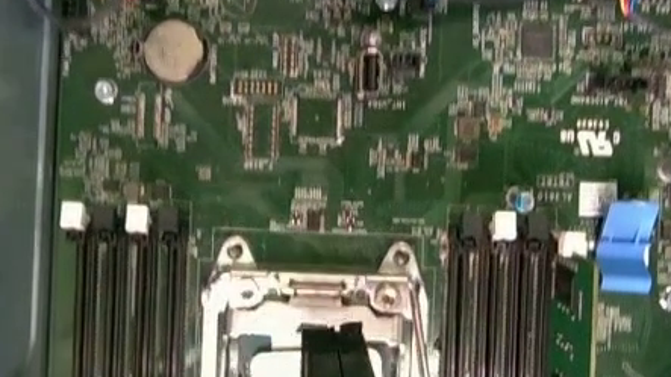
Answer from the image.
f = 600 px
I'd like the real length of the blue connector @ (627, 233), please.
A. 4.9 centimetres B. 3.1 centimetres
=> B
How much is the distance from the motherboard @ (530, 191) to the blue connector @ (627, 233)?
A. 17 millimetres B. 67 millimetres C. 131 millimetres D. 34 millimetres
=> D
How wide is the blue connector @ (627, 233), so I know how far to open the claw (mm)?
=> 17 millimetres.
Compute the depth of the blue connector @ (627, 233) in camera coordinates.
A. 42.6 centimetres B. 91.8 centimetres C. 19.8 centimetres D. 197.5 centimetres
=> C
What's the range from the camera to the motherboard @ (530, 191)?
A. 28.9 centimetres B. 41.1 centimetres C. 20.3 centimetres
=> C
